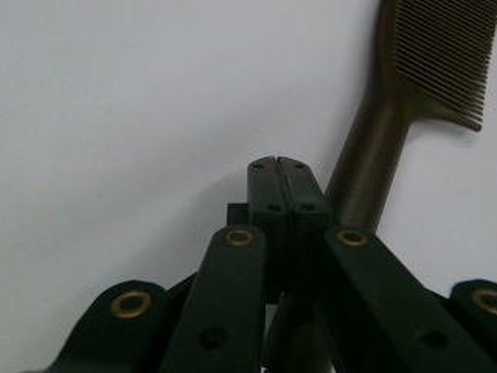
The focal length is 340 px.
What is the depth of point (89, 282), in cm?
10.1
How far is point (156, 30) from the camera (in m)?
0.133
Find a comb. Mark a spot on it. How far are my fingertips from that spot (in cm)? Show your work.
Where the fingertips would meet: at (283, 205), depth ≈ 11.2 cm
Comb: at (432, 42), depth ≈ 12.7 cm
Ahead = object depth - fingertip depth = 12.7 - 11.2 = 1.5 cm
Right of the fingertips ≈ 5.8 cm
Down from the fingertips ≈ -6.1 cm
Straight-line distance = √(ahead² + right² + down²) = √(1.5² + 5.8² + (-6.1)²) = 8.5 cm
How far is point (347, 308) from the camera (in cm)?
6.5
